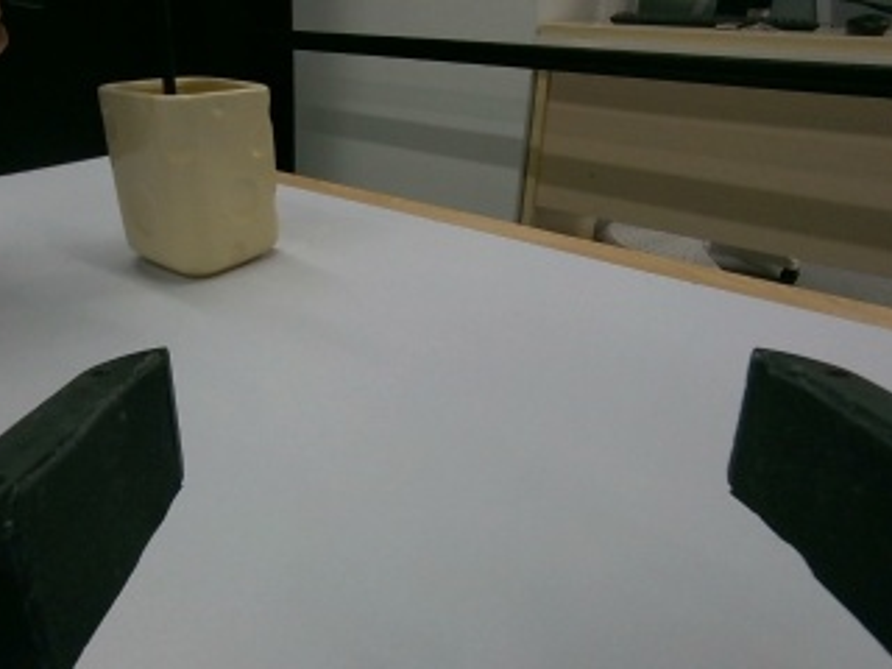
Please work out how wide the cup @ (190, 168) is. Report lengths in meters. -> 0.098m
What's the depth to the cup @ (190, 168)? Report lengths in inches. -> 13.6in
